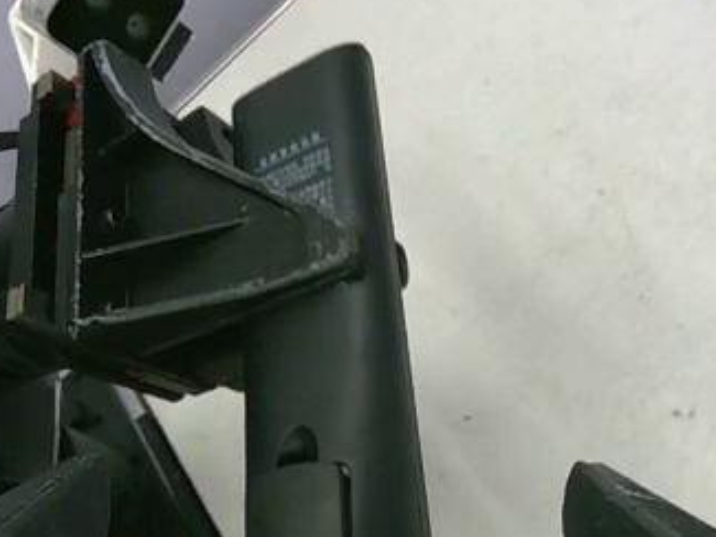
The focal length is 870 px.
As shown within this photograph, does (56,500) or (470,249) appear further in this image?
(470,249)

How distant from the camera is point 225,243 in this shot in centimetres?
23.5

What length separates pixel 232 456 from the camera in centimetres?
47.7

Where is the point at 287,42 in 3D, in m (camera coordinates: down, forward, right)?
(-0.155, 0.623, -0.049)

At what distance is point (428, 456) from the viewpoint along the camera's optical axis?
0.42 m

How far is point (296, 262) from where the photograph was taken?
8.64 inches

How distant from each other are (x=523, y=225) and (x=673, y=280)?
0.280 feet

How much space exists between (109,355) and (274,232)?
6.0 centimetres

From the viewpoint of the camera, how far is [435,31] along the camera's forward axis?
1.840 feet

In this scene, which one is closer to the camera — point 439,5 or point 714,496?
point 714,496

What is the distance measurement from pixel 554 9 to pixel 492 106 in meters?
0.07

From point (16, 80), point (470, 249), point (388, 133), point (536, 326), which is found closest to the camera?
point (536, 326)

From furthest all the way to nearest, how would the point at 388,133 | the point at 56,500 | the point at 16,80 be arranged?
1. the point at 16,80
2. the point at 388,133
3. the point at 56,500

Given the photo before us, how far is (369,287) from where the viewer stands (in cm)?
21.6

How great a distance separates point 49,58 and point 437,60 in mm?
301

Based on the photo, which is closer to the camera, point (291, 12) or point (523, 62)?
point (523, 62)

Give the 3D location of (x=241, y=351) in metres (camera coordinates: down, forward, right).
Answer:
(0.024, 0.250, -0.034)

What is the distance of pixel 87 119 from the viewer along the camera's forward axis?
26.4 centimetres

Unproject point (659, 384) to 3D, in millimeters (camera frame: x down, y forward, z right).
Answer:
(52, 389, 136)

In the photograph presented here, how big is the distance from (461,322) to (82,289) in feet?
0.83

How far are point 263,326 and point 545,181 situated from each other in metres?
0.28

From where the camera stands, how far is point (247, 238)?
0.759 ft

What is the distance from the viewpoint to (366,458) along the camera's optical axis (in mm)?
193
